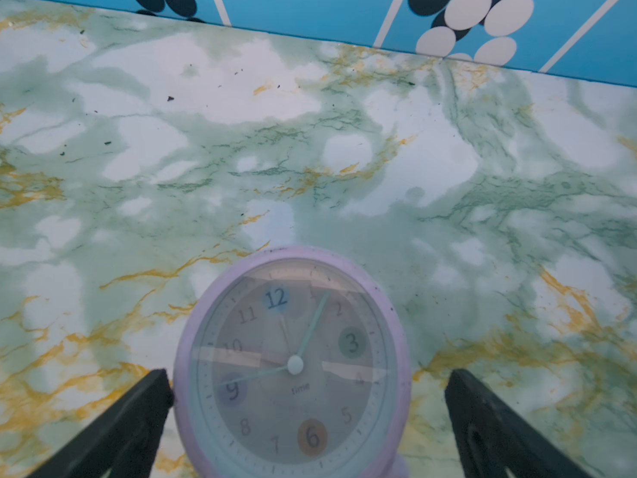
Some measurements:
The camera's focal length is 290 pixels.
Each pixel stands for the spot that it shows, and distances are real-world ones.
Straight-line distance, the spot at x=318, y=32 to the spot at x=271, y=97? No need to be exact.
6 cm
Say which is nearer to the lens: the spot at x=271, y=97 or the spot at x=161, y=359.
the spot at x=161, y=359
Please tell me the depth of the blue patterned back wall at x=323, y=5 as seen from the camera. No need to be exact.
18 cm
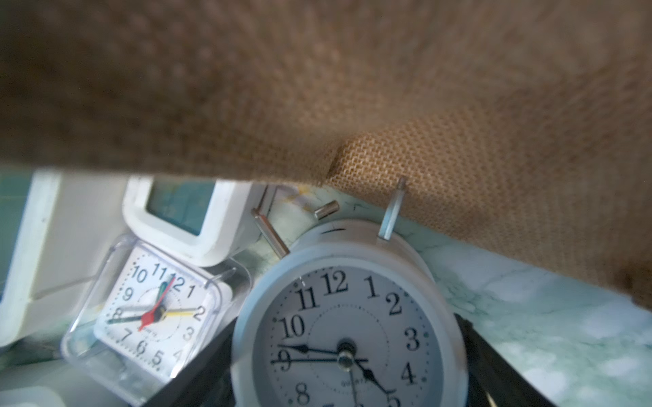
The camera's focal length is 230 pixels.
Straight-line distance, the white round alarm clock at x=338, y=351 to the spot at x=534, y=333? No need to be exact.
11 cm
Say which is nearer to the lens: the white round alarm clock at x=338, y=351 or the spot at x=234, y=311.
the white round alarm clock at x=338, y=351
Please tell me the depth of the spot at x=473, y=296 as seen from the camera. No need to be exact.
12 cm
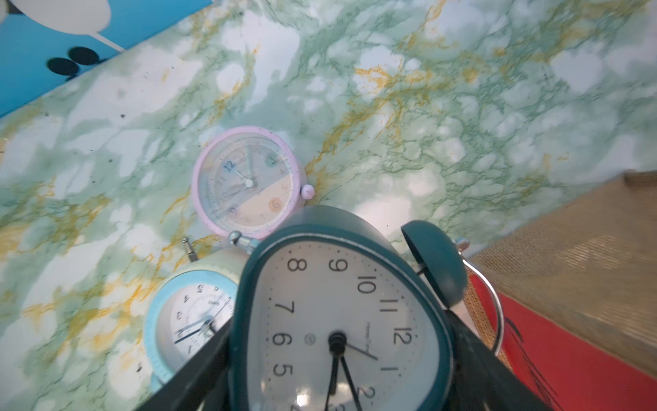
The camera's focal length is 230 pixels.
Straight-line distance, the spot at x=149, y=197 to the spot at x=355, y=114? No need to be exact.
20 cm
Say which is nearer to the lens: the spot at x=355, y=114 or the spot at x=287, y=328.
the spot at x=287, y=328
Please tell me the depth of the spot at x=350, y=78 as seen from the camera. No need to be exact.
21 cm
